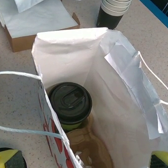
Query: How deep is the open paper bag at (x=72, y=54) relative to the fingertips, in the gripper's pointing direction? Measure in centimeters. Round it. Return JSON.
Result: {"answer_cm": 25}
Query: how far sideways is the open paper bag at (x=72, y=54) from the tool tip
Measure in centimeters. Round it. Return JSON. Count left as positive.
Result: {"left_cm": 2}
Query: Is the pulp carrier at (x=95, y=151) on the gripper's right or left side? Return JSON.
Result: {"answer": "right"}
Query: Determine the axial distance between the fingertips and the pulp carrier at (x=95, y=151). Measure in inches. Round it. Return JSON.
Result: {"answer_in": 10}
